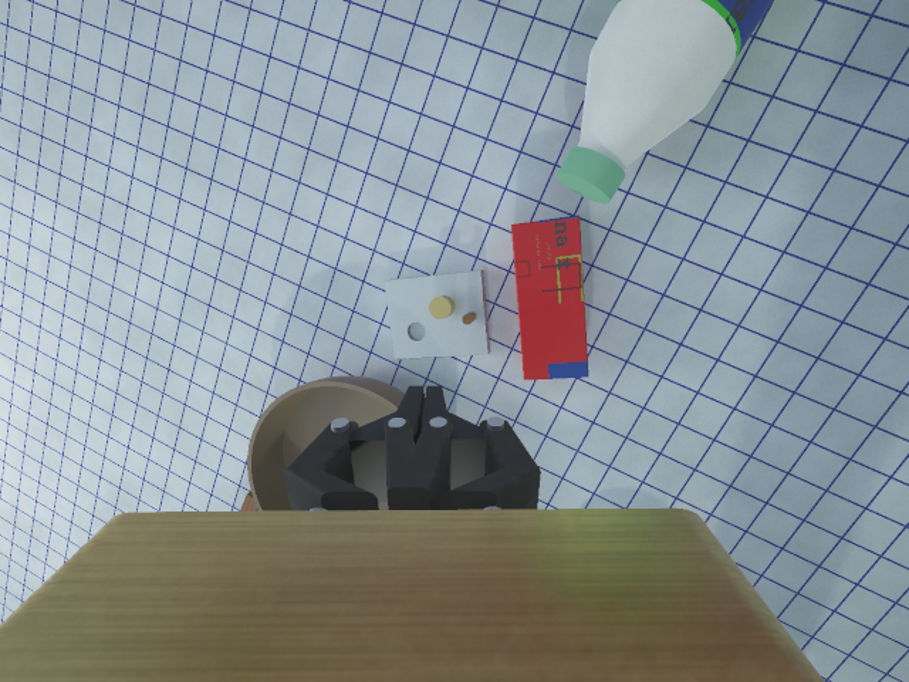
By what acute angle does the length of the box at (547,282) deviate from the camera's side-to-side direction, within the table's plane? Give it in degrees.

84

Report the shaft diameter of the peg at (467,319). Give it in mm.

6

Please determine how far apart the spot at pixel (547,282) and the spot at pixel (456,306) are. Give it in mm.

58

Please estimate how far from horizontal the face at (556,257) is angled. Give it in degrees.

0

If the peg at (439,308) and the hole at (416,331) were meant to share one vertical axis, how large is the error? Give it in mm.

25

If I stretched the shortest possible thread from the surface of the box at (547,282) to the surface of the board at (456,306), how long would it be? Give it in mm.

20

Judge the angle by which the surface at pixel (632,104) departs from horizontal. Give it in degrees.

25

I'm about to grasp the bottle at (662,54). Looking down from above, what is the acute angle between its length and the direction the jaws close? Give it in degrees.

61

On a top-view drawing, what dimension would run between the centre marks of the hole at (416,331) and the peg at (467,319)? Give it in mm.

37

